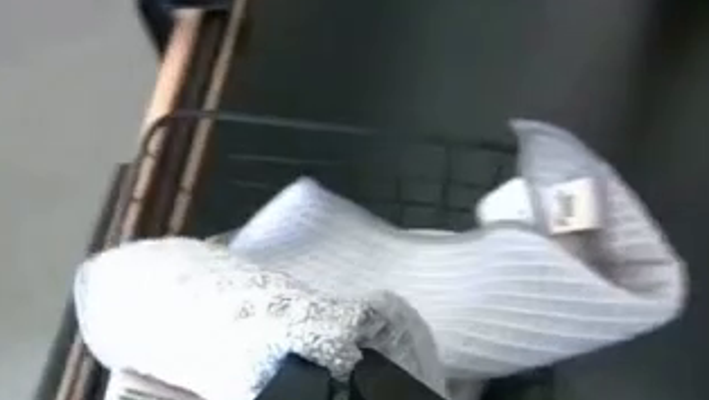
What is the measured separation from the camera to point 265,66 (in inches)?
21.86

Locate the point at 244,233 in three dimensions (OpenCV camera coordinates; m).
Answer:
(-0.063, 0.019, 0.413)

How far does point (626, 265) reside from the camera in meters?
0.320

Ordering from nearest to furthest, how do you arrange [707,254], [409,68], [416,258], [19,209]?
[416,258] → [707,254] → [409,68] → [19,209]

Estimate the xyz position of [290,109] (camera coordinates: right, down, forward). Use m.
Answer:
(-0.048, -0.065, 0.537)

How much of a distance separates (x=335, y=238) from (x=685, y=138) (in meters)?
0.253

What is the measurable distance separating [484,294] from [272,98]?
0.883ft

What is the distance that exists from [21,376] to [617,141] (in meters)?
1.231

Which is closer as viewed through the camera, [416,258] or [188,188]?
[416,258]

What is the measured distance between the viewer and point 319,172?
51.4cm

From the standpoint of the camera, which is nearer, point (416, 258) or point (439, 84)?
point (416, 258)

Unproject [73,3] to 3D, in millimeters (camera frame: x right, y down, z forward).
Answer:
(-675, -471, 1718)

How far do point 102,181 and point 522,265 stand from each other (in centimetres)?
132.0

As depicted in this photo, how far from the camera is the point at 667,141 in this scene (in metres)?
0.504

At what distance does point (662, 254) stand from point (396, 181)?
21.5 cm

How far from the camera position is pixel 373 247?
0.396 metres

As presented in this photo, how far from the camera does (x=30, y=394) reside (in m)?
1.325

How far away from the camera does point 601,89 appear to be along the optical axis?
0.524 m

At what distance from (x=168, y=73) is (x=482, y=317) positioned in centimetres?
33.3

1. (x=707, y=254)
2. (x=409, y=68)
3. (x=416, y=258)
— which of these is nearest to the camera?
(x=416, y=258)

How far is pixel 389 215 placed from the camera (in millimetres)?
497

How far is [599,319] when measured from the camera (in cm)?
30.2
